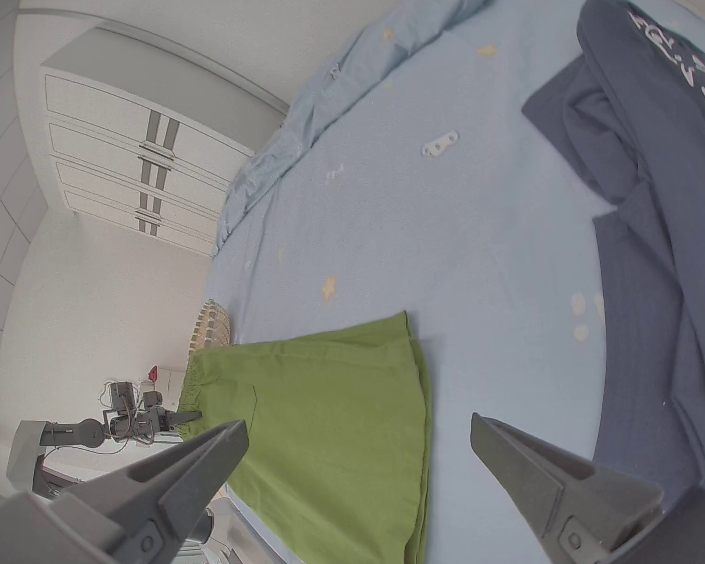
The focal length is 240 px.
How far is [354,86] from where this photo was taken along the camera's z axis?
49.2 cm

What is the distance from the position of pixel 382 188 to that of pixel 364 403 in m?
0.273

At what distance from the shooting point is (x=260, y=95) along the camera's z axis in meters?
1.359

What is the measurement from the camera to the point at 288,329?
39.2 cm

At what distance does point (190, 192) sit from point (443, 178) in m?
1.880

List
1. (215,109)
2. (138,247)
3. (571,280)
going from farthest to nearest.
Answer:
(138,247), (215,109), (571,280)

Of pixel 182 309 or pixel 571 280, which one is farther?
pixel 182 309

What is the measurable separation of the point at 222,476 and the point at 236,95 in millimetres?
1869

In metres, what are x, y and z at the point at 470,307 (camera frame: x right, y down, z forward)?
(0.097, 0.020, 0.187)

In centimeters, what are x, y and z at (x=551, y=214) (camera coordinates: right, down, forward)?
(15.7, -5.7, 15.7)

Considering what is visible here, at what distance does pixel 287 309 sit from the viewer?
41.3cm

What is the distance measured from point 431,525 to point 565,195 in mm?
289

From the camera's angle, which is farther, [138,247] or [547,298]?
[138,247]

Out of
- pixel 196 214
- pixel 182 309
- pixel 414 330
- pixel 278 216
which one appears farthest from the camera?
pixel 182 309

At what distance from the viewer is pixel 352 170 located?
0.406 metres

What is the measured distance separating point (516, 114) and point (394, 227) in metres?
0.189

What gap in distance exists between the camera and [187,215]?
175.7 centimetres

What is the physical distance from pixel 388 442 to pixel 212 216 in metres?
2.099

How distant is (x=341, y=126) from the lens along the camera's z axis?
1.698 feet

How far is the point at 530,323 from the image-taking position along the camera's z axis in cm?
14.8

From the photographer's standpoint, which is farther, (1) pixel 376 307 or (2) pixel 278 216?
(2) pixel 278 216

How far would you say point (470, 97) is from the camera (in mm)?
256

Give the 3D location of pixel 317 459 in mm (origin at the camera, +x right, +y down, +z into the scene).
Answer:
(-40, 198, 228)
